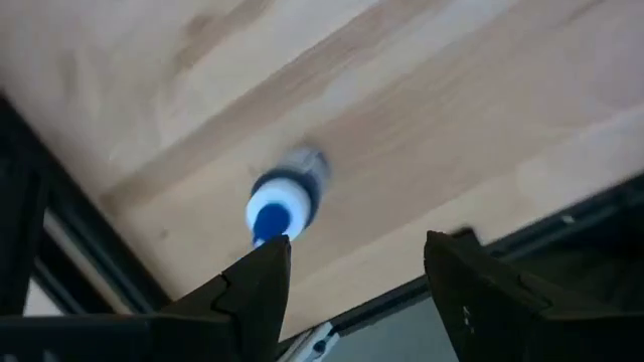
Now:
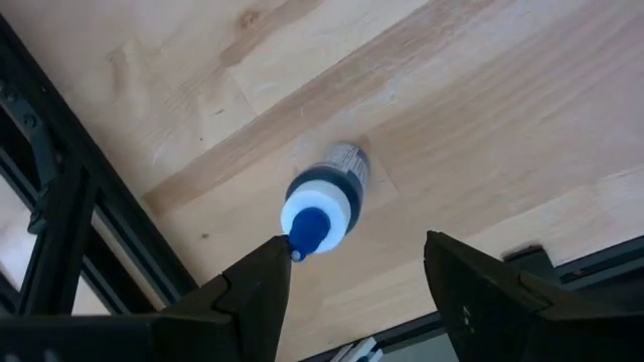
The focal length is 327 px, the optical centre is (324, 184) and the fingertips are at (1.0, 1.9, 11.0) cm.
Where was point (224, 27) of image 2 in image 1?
[178, 31]
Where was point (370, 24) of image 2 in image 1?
[314, 31]
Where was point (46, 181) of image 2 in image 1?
out of view
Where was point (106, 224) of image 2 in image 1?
[59, 226]
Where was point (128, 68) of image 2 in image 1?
[80, 71]
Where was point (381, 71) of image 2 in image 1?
[325, 74]
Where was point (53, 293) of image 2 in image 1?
[1, 293]
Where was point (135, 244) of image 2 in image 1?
[92, 245]
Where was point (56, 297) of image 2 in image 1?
[7, 298]
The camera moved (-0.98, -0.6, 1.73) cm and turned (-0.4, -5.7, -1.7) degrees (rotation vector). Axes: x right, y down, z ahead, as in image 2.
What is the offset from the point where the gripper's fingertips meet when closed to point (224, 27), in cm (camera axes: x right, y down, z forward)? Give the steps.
Same point in image 1: (178, 31)
Lens distortion: small
With the camera's turn undone = (178, 31) rotated by (0.4, 5.7, 1.7) degrees = (219, 30)
Shift in x = 219 − 224 = -5 px, too small to triangulate
Depth by eye ≈ 20.9 cm
Right of the camera = (x − centre x) × depth ÷ focal length = (224 − 324) × 20.9 ÷ 327 = -6.4 cm
Down from the camera = (y − centre y) × depth ÷ focal length = (27 − 184) × 20.9 ÷ 327 = -10.0 cm
Offset = (right, down, depth) − fingertips = (-6.4, -10.0, 20.9) − (1.0, 1.9, 11.0) = (-7.4, -11.9, 9.9) cm
If I closed now, would that point be between the fingertips? no
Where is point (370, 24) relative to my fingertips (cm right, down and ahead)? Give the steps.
Same point in image 1: (314, 31)
Lens distortion: small
With the camera's turn undone = (314, 31) rotated by (0.4, 5.7, 1.7) degrees = (351, 28)
Shift in x = 351 − 370 = -19 px
Pixels from centre = 351 − 324 = 27 px
Depth = (focal length × move right − pixels from centre × move ahead) ÷ shift = (327 × (-0.98) − 27 × 1.73) ÷ (-19) = (-320.46 − 46.71) ÷ (-19) = -367.17 ÷ (-19) = 19.3 cm
Right of the camera = (x − centre x) × depth ÷ focal length = (370 − 324) × 19.3 ÷ 327 = 2.7 cm
Down from the camera = (y − centre y) × depth ÷ focal length = (24 − 184) × 19.3 ÷ 327 = -9.4 cm
Offset = (right, down, depth) − fingertips = (2.7, -9.4, 19.3) − (1.0, 1.9, 11.0) = (1.7, -11.3, 8.3) cm
If I closed now, would that point be between the fingertips? no
